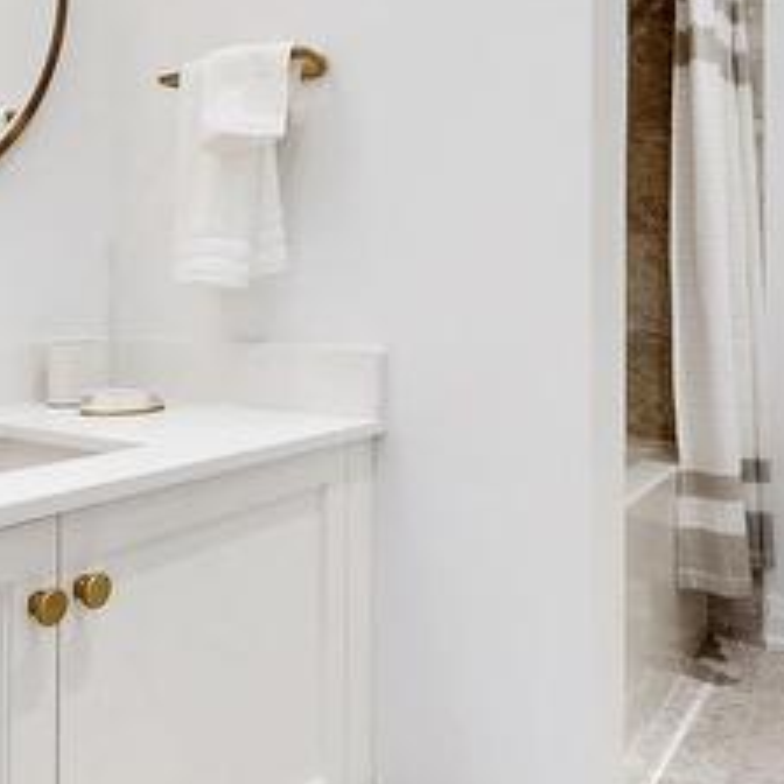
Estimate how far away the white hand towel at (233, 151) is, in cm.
138.9
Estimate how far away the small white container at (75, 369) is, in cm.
153.4
